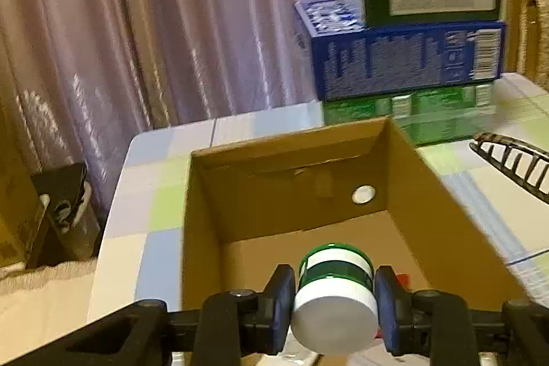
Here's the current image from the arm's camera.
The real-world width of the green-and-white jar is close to 0.025 m.
